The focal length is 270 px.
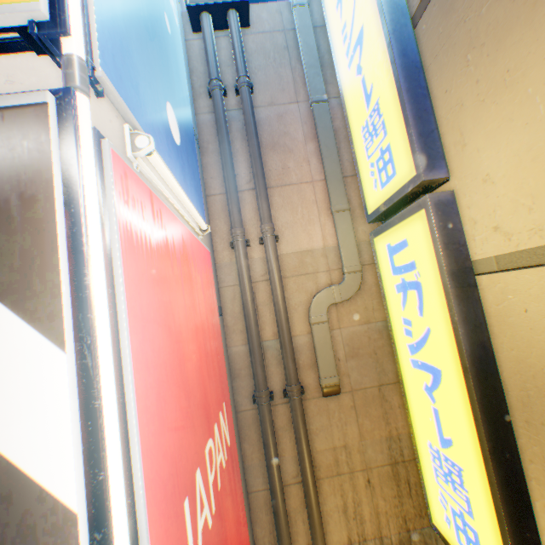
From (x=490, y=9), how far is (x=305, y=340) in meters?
4.28

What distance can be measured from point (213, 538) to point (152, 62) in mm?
3745

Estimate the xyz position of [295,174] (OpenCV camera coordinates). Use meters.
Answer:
(0.41, -1.77, 4.95)

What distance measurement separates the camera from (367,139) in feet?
13.8

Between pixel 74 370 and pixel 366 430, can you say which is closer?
pixel 74 370

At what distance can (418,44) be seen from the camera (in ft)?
10.6

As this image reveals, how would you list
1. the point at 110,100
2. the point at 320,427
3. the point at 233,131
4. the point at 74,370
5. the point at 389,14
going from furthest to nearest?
the point at 233,131, the point at 320,427, the point at 389,14, the point at 110,100, the point at 74,370

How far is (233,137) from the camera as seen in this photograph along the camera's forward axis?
4996mm

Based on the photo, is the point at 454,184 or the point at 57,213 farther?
the point at 454,184

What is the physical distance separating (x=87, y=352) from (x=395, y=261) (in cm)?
388

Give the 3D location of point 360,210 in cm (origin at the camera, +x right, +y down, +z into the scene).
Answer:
(159, -112, 492)

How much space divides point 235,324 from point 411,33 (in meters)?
4.58

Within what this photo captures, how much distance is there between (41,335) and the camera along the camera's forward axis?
890 mm

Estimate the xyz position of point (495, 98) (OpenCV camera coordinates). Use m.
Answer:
(1.96, -1.54, 2.40)

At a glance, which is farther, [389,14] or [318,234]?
[318,234]

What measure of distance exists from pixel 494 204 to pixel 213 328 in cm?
313

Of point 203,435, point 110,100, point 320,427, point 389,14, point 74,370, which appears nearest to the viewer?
point 74,370

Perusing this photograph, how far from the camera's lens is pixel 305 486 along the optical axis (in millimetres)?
4000

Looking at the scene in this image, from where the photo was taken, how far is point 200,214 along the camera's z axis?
353cm

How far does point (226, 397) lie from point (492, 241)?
11.0 feet

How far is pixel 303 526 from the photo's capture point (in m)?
4.25

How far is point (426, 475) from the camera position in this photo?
4.01 metres

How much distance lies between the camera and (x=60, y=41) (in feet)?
3.83
